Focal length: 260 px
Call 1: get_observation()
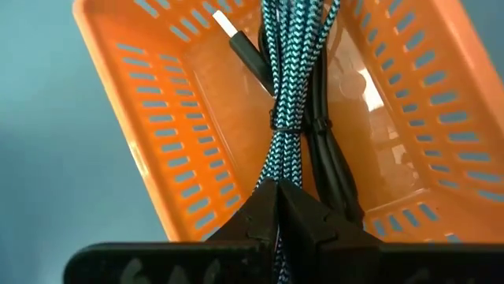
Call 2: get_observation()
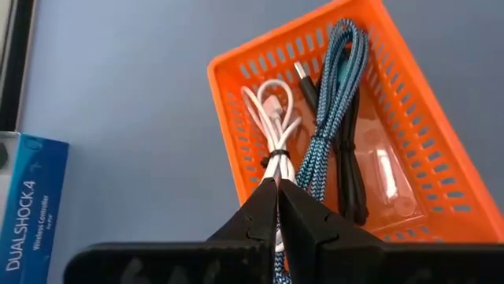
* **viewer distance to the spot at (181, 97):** 26.0 cm.
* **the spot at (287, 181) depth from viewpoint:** 10.1 cm.
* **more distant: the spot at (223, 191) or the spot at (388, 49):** The spot at (223, 191).
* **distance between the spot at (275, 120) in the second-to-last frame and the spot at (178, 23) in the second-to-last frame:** 8.1 cm.
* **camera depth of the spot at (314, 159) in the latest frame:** 16.1 cm.
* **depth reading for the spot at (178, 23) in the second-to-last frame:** 14.1 cm.
